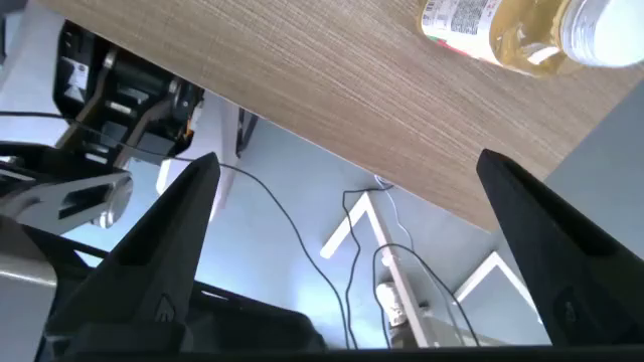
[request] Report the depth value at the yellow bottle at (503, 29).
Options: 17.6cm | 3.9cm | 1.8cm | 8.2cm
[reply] 17.6cm
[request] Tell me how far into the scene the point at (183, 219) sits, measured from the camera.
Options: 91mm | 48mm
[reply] 91mm
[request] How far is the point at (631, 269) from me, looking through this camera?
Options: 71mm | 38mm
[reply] 71mm
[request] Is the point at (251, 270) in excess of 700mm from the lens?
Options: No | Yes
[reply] Yes
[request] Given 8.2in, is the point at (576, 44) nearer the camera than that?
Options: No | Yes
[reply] Yes
